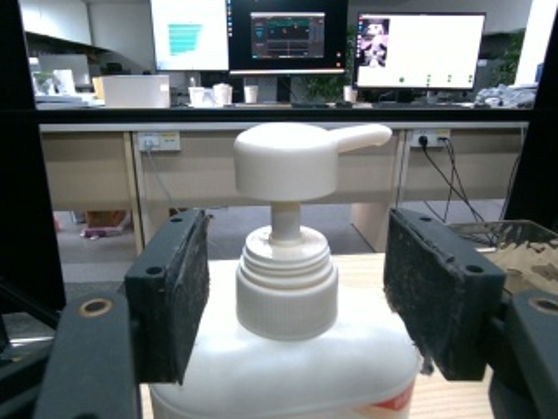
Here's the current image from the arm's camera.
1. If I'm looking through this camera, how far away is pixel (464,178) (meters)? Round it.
1.81m, roughly.
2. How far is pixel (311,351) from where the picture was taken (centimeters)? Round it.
Approximately 13cm.
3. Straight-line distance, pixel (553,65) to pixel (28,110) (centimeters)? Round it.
Straight line: 163cm.
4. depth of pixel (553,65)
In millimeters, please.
Around 1253mm.
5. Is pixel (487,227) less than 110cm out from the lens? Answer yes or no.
Yes.
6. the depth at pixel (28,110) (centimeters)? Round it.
I'd say 105cm.
